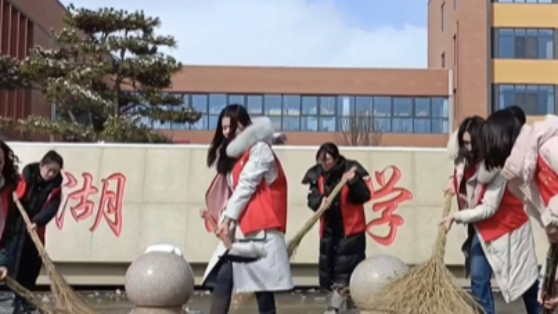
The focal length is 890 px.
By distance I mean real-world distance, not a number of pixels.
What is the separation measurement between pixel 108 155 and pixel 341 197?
18.5 feet

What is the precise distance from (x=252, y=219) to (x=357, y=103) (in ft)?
153

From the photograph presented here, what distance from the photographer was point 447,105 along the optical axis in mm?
51353

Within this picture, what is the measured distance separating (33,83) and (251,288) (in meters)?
27.3

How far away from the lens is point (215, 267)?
6211mm

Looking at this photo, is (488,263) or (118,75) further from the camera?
(118,75)

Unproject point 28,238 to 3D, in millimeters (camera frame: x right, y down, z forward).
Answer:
(-2432, 797, 8834)

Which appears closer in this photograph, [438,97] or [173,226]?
[173,226]

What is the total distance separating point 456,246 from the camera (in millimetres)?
12812

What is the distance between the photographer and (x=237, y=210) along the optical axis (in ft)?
19.7

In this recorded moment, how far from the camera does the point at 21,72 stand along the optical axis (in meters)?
31.1

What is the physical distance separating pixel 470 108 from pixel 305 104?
10689mm

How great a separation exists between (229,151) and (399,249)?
7.41 meters

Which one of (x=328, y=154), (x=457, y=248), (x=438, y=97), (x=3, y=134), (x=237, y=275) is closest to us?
(x=237, y=275)

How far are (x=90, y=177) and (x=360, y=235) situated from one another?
566 centimetres

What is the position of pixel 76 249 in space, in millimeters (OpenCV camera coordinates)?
(-2940, 1355, 13190)

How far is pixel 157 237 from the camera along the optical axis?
1316 cm

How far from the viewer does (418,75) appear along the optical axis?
51751 millimetres

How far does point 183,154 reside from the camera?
13496 mm

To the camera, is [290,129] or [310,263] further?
[290,129]

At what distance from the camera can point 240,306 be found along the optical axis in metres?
10.4

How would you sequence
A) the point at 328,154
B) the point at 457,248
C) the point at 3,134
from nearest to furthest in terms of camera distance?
the point at 328,154 → the point at 457,248 → the point at 3,134

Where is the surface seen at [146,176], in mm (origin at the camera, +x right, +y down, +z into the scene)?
(-1978, 292, 13468)
